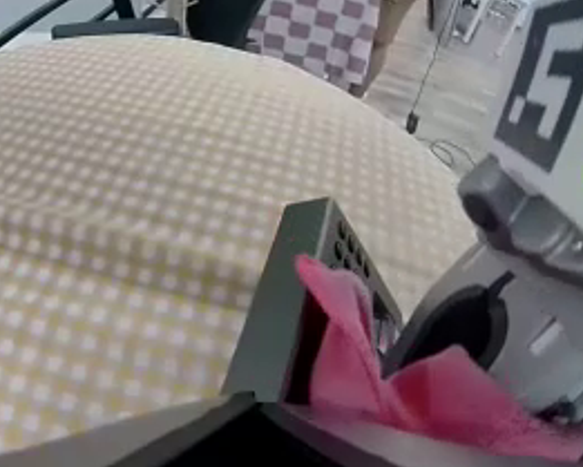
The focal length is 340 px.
1. Compare the spot at column 255, row 242 with the spot at column 10, row 416: which one is closer to the camera? Answer in a sentence.
It's the spot at column 10, row 416.
2. Distance between the spot at column 376, row 10 and the spot at column 403, row 217 please
Answer in a sentence.
They're about 1544 mm apart.
3. For this image, is the camera closer to the spot at column 173, row 293 or not, when compared with the spot at column 403, row 217? (Y/N)
Y
4. What distance separates the spot at column 173, row 293 from the spot at column 351, row 146? Answer in a sentence.
It comes to 311 mm.
5. I want to know how far the spot at column 351, row 146 is from the camera. Tell me briefly.
Estimated at 457 mm.
6. Say which is more distant from the camera: the spot at column 376, row 10 or the spot at column 94, row 77. Tell me briefly.
Looks like the spot at column 376, row 10.
